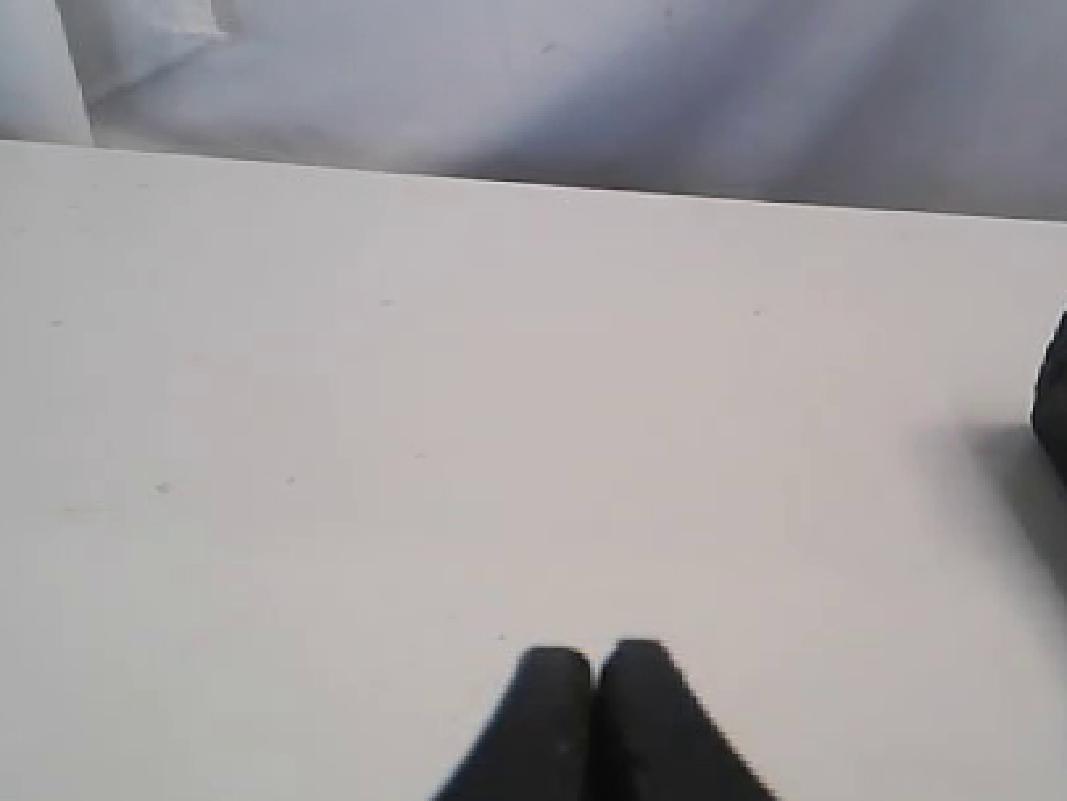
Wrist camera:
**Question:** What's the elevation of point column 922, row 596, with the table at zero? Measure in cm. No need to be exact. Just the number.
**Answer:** 0

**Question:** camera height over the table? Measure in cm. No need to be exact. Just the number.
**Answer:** 27

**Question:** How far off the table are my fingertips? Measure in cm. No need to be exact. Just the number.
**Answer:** 17

